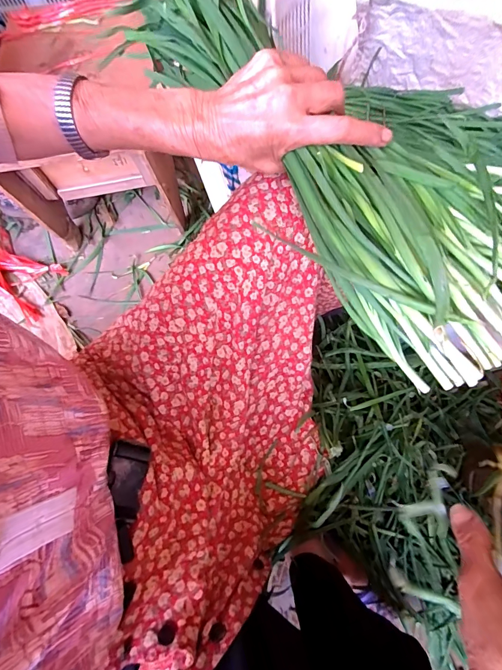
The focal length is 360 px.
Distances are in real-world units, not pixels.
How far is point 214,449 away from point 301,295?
0.207m

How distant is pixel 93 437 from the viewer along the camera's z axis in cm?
27.6

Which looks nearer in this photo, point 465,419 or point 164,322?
point 164,322

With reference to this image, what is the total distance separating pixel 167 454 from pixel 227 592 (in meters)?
0.147

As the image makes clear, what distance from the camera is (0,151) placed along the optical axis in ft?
1.020

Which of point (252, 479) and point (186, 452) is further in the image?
point (252, 479)

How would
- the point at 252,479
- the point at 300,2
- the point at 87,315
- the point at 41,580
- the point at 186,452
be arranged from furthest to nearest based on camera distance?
the point at 87,315
the point at 300,2
the point at 252,479
the point at 186,452
the point at 41,580

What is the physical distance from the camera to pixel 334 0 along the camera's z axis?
0.659m

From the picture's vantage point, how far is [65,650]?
8.50 inches

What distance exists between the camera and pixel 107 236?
88.8cm

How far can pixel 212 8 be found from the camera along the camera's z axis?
0.287 m

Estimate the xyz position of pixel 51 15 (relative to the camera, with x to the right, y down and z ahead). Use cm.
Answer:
(-42.0, -67.3, 72.6)

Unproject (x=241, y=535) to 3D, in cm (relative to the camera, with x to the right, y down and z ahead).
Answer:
(-1.1, 23.1, 42.8)

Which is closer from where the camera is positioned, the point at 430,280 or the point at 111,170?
the point at 430,280

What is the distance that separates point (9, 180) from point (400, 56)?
0.781m

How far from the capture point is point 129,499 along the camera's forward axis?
311 mm

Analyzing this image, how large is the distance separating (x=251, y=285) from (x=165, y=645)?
33.8cm

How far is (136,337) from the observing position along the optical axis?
41.3 cm

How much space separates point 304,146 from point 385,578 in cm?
63.1

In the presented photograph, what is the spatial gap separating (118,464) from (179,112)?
0.299m

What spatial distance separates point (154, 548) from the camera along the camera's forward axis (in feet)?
1.127

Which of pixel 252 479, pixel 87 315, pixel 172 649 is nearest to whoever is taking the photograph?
pixel 172 649

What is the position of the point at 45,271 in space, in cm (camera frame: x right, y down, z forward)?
(-50.1, -15.7, 87.1)
